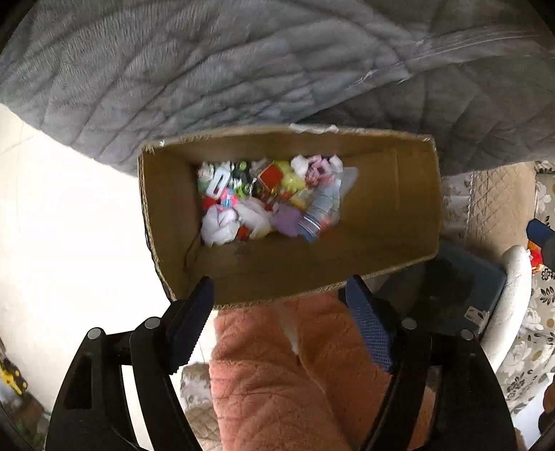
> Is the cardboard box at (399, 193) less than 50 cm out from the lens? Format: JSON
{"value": true}
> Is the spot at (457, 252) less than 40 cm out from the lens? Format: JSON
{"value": false}
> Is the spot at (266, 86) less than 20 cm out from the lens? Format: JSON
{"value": true}
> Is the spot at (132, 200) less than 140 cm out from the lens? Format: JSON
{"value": true}
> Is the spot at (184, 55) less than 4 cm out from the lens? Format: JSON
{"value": false}
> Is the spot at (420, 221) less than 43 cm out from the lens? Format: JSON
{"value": true}
